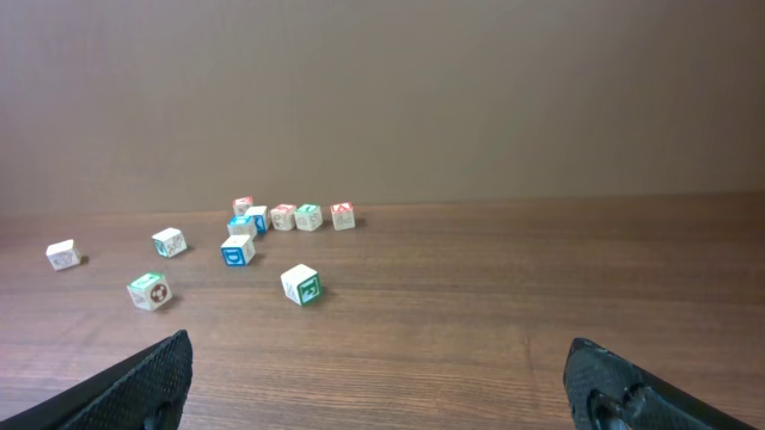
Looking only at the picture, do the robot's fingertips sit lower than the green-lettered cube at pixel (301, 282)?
Yes.
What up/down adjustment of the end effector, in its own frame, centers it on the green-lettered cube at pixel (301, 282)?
It's 6.5 inches down in the gripper's frame.
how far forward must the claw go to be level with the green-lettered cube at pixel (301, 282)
Looks like 10.7 inches.
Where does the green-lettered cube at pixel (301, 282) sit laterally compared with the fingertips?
Should be 3.3 inches left.
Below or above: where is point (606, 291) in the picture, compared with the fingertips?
Point (606, 291) appears above the fingertips in the picture.
